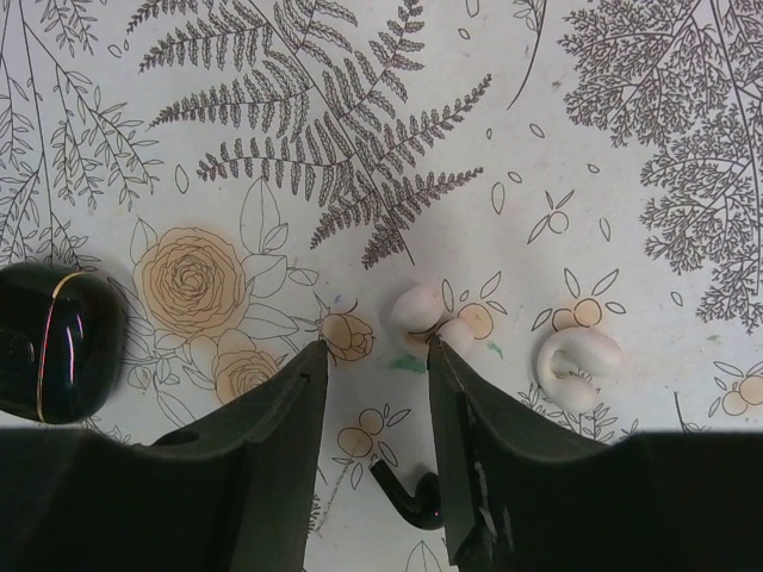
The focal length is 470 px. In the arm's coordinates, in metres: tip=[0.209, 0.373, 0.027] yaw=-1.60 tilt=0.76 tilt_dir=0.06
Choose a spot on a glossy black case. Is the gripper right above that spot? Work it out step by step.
Glossy black case: pixel (48, 342)
Where the gripper would land: (380, 343)
Offset right in the image ≈ -0.103 m
Offset up in the image ≈ 0.002 m
Image right, in the arm's axes = (cos(yaw), sin(yaw)) = (cos(-1.60), sin(-1.60)) = (-0.029, -1.000)
Image up, in the arm's axes = (-sin(yaw), cos(yaw)) = (1.000, -0.029)
Move = offset right × image right + offset up × image up = -0.103 × (-0.029, -1.000) + 0.002 × (1.000, -0.029) = (0.005, 0.103) m
New position = tip + move = (0.209, 0.373) + (0.005, 0.103) = (0.214, 0.476) m
Length of the move = √(0.005² + 0.103²) = 0.103 m
Lined up (within 0.02 m)? 0.103 ≥ 0.02, so no
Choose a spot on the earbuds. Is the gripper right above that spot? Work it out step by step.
Earbuds: pixel (420, 310)
Where the gripper would land: (380, 343)
Offset right in the image ≈ 0.013 m
Offset up in the image ≈ 0.011 m
Image right, in the arm's axes = (cos(yaw), sin(yaw)) = (cos(-1.60), sin(-1.60)) = (-0.029, -1.000)
Image up, in the arm's axes = (-sin(yaw), cos(yaw)) = (1.000, -0.029)
Move = offset right × image right + offset up × image up = 0.013 × (-0.029, -1.000) + 0.011 × (1.000, -0.029) = (0.011, -0.013) m
New position = tip + move = (0.209, 0.373) + (0.011, -0.013) = (0.220, 0.360) m
Length of the move = √(0.011² + (-0.013)²) = 0.017 m
Lined up (within 0.02 m)? 0.017 < 0.02, so yes
